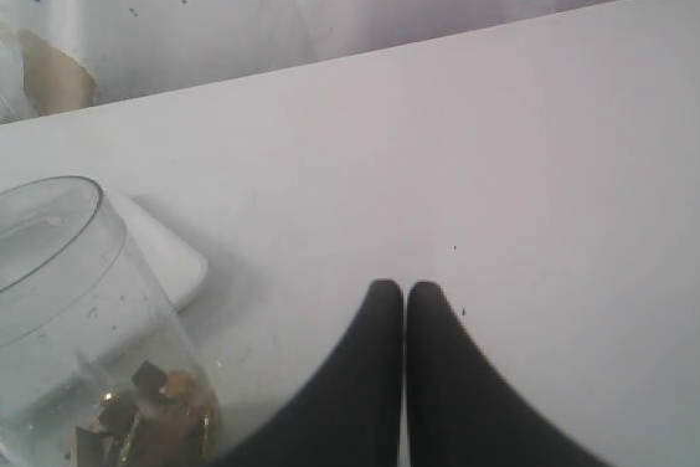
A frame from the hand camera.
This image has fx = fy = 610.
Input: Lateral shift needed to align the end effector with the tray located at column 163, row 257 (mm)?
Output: 188 millimetres to the left
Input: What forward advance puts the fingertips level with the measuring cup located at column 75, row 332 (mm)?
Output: ~113 millimetres
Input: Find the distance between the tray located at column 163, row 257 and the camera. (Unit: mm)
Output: ~504 millimetres
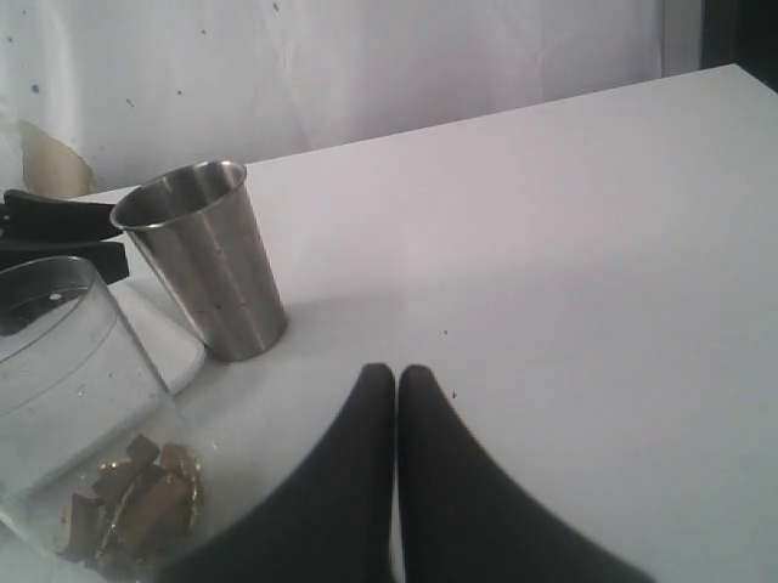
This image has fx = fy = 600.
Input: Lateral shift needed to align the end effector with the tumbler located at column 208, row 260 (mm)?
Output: 119 millimetres to the left
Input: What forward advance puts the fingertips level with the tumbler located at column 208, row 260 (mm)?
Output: ~280 millimetres
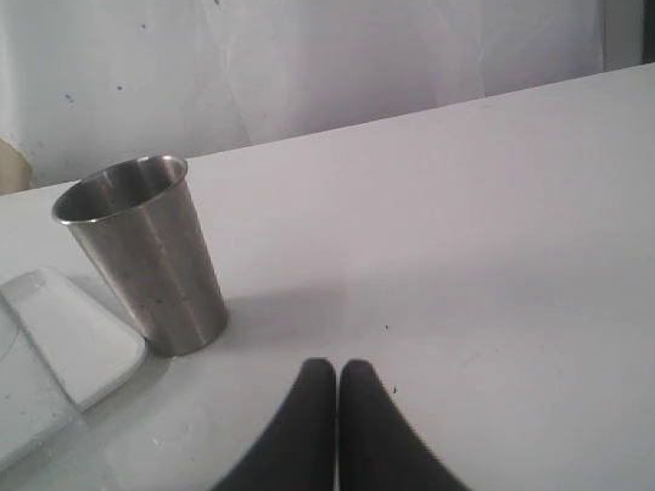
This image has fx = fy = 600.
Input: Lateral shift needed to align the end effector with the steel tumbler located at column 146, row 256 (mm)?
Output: 120 millimetres to the left
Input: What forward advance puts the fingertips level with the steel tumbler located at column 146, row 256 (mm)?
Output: ~279 millimetres
